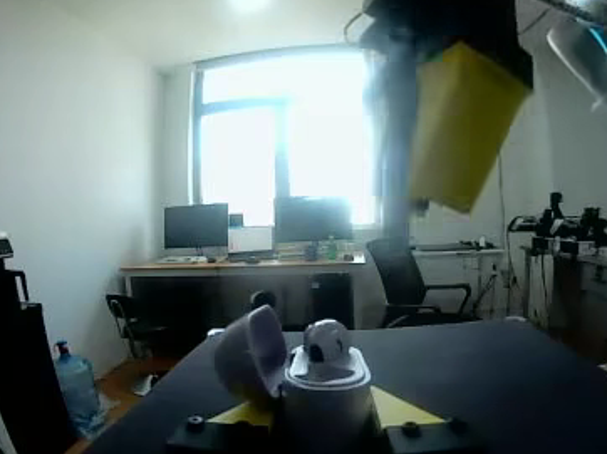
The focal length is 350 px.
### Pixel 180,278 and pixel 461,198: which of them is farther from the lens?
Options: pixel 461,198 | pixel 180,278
pixel 180,278

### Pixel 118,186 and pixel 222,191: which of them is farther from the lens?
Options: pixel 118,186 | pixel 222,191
pixel 222,191

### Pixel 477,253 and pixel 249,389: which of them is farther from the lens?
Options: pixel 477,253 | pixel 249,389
pixel 477,253

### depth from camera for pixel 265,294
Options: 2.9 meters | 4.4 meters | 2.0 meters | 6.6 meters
2.0 meters

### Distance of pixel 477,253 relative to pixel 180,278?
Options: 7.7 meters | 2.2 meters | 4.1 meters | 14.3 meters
2.2 meters

